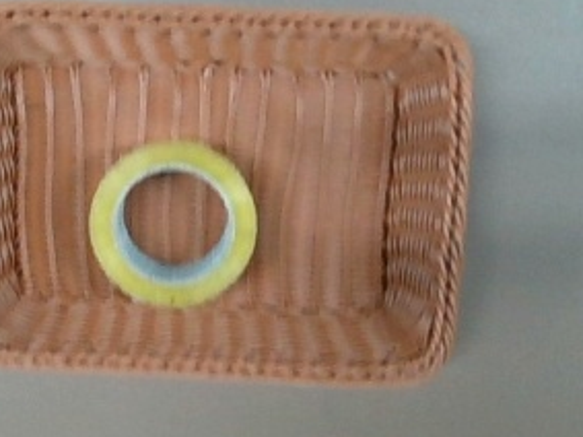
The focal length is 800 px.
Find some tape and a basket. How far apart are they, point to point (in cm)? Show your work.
Tape: pixel (114, 236), depth ≈ 54.7 cm
Basket: pixel (200, 21), depth ≈ 51.6 cm
Offset across the image ≈ 15.1 cm
Depth offset = 54.7 − 51.6 = 3.1 cm
Straight-line distance = √(offset across the image² + depth offset²) = √(15.1² + 3.1²) = 15.4 cm
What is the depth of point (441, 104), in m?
0.53
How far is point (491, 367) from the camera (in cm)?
60.2
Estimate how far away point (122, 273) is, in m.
0.55
